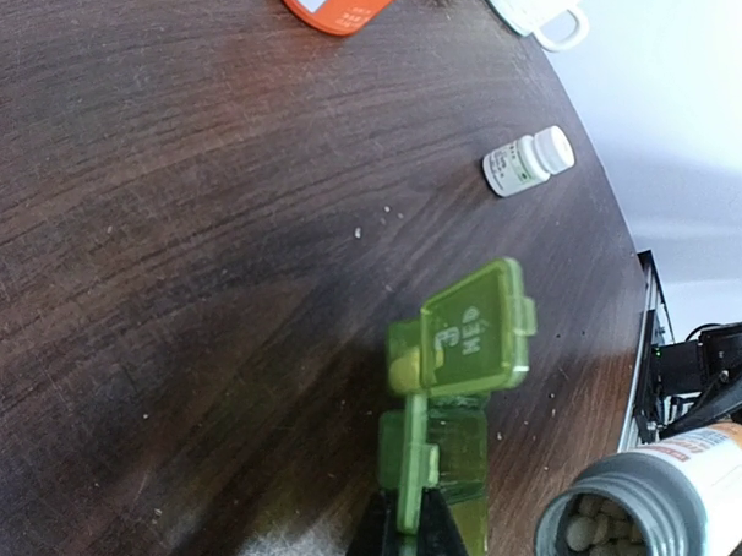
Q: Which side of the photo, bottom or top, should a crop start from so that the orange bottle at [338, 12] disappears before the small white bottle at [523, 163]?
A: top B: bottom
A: A
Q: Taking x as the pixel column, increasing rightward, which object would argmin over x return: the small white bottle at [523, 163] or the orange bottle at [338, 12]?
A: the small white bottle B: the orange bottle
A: B
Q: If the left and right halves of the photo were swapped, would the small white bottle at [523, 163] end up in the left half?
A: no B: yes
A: B
